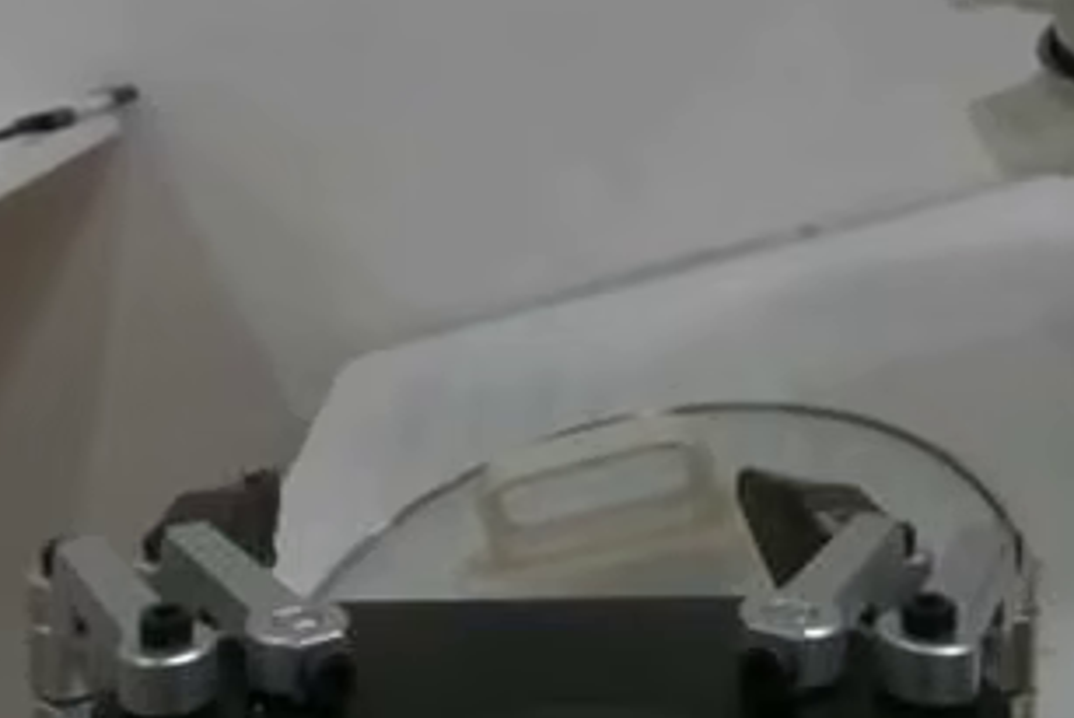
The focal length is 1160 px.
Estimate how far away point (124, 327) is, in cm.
81.2
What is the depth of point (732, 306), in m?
0.663
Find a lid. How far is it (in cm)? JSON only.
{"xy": [599, 513], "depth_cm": 42.2}
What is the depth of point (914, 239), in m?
0.677
